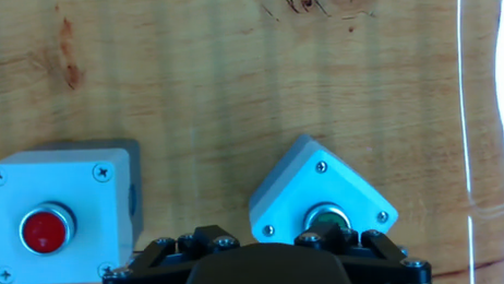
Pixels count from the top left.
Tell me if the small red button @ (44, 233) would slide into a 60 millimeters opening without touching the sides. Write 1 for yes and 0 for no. 1
